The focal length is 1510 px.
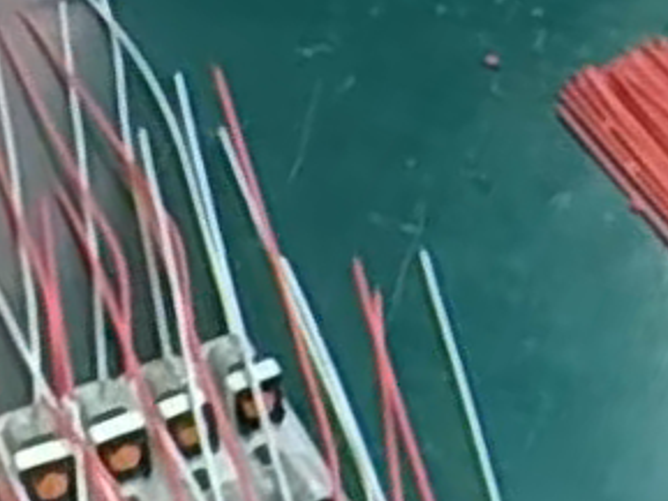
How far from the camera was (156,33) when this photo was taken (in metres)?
0.416

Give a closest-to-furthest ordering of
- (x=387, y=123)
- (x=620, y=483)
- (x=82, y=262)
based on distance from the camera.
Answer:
1. (x=620, y=483)
2. (x=82, y=262)
3. (x=387, y=123)

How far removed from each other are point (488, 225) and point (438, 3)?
0.311 feet

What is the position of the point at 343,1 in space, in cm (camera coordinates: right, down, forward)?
(0.3, -7.3, 44.1)

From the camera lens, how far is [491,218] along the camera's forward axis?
37.7 cm

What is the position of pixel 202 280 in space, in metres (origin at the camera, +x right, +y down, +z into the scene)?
(-0.030, 0.007, 0.353)

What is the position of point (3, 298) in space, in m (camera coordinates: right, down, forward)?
(-0.074, 0.011, 0.349)

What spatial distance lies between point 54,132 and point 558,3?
0.504 ft

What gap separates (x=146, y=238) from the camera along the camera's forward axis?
1.178ft

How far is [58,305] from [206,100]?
6.0cm

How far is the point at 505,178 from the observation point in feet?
1.267

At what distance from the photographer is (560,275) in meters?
0.362

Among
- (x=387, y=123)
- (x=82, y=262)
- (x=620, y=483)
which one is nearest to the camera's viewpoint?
(x=620, y=483)

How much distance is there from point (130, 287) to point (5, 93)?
82 mm

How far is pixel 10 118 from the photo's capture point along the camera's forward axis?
15.28 inches

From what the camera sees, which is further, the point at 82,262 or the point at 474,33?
the point at 474,33

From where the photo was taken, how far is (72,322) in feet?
1.130

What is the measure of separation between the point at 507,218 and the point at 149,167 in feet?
0.291

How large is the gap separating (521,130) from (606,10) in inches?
2.50

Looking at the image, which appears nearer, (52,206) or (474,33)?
(52,206)

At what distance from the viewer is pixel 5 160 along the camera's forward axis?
375 mm

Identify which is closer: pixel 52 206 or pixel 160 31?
pixel 52 206

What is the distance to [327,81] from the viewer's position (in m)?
0.414
